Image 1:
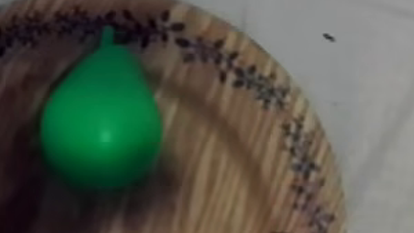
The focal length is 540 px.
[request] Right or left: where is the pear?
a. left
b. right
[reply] a.
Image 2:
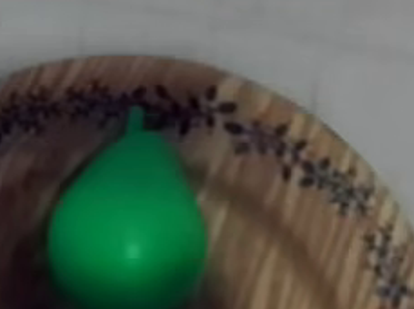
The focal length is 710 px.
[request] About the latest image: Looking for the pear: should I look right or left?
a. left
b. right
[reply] a.
